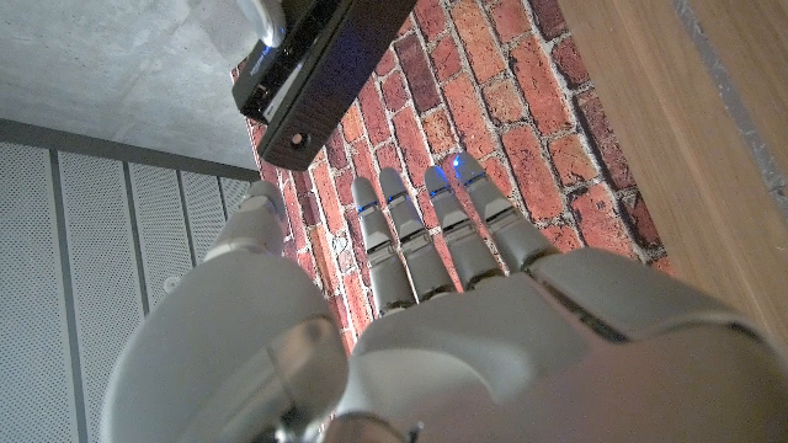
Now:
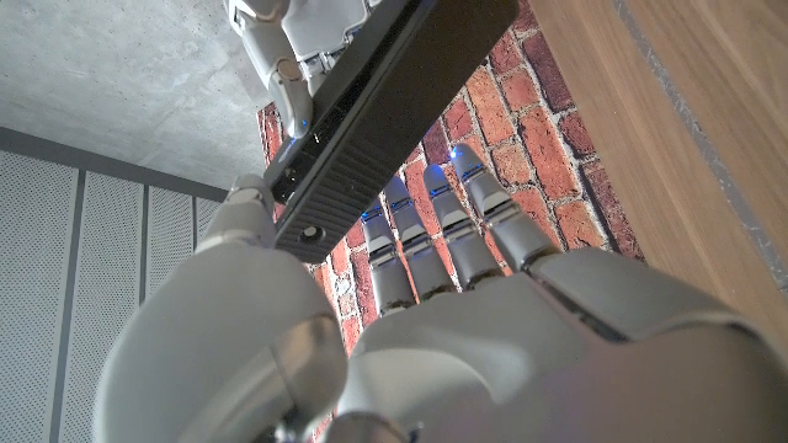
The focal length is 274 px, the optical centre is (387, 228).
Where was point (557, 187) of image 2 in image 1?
[550, 122]
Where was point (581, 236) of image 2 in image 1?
[575, 170]
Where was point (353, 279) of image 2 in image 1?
[350, 237]
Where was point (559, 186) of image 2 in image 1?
[552, 120]
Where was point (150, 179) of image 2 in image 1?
[128, 155]
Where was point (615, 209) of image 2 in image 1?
[608, 139]
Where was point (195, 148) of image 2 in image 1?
[170, 117]
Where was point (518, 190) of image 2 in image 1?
[511, 128]
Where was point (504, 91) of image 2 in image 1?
[493, 21]
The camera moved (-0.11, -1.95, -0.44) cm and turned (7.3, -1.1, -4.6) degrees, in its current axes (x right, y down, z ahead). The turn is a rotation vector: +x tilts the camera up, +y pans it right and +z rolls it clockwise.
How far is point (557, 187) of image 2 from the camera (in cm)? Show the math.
In image 1: (550, 122)
Lens distortion: small, but non-square pixels can throw off triangulation
Depth ≈ 53.5 cm
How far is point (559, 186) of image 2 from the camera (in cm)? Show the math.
In image 1: (552, 120)
Lens distortion: small, but non-square pixels can throw off triangulation
Depth ≈ 53.3 cm
